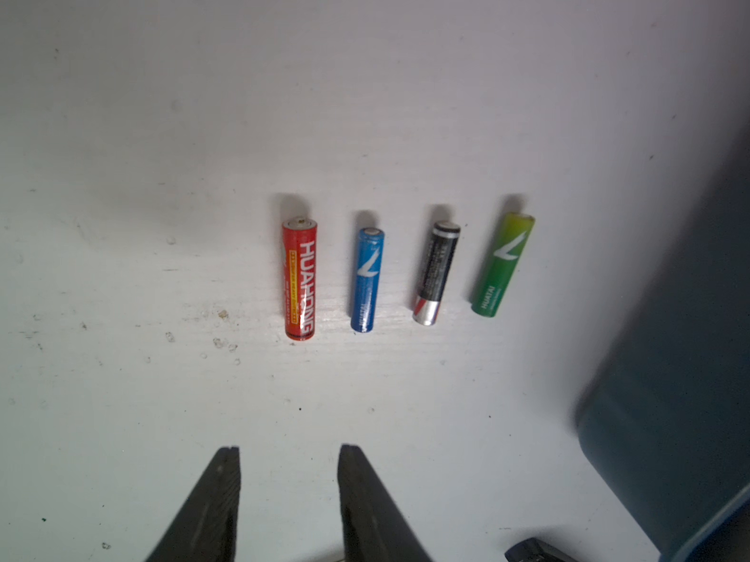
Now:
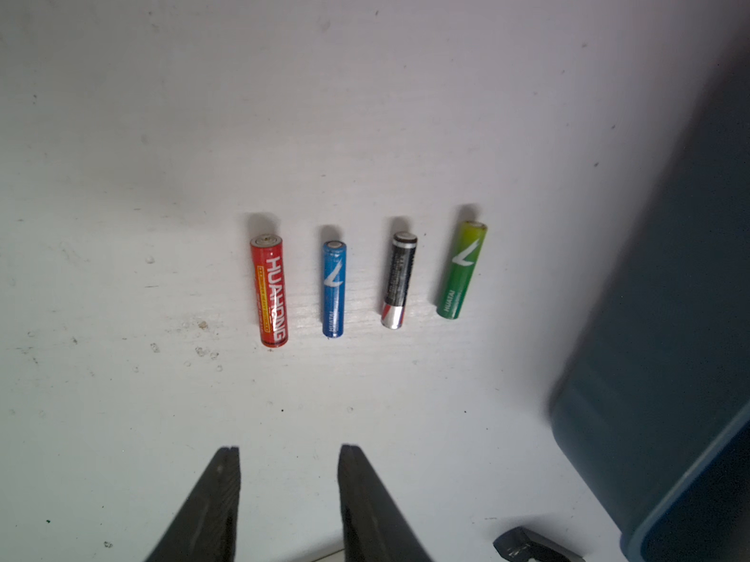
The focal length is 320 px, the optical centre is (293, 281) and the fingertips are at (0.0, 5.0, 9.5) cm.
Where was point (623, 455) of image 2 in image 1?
[668, 467]
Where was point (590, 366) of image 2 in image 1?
[628, 374]
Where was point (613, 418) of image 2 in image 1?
[656, 428]
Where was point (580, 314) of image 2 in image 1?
[618, 318]
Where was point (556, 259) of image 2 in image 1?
[600, 258]
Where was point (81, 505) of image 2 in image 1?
[79, 504]
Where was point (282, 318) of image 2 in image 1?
[311, 309]
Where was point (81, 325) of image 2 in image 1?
[92, 309]
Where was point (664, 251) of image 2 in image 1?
[719, 251]
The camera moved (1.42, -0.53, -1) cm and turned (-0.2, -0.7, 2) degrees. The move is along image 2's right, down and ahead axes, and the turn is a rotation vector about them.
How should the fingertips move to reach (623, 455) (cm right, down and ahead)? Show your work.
Match in image 1: (668, 467)
Lens distortion: small
Corrected for the turn = (668, 467) rotated by (0.2, 0.7, -2) degrees = (683, 455)
Shift in x = 683 - 623 = 60 px
Pixels from centre = 683 - 293 = 390 px
Depth = (focal length × move right - pixels from centre × move ahead) / shift = (320 × 1.42 - 390 × (-1)) / 60 = (454.4 - (-390)) / 60 = 844.4 / 60 = 14.1 cm
Right of the camera ≈ 14.6 cm
Down from the camera ≈ 7.2 cm
From the fingertips = (right, down, depth) - fingertips = (14.6, 7.2, 14.1) - (0.0, 5.0, 9.5) = (14.6, 2.2, 4.6) cm
Is that point where the fingertips would close? no
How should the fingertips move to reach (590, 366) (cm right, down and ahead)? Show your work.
Match in image 1: (628, 374)
Lens distortion: small
Corrected for the turn = (628, 374) rotated by (0.2, 0.7, -2) degrees = (639, 362)
Shift in x = 639 - 590 = 49 px
Pixels from centre = 639 - 293 = 346 px
Depth = (focal length × move right - pixels from centre × move ahead) / shift = (320 × 1.42 - 346 × (-1)) / 49 = (454.4 - (-346)) / 49 = 800.4 / 49 = 16.3 cm
Right of the camera ≈ 15.2 cm
Down from the camera ≈ 4.1 cm
From the fingertips = (right, down, depth) - fingertips = (15.2, 4.1, 16.3) - (0.0, 5.0, 9.5) = (15.2, -0.9, 6.8) cm
Is that point where the fingertips would close? no
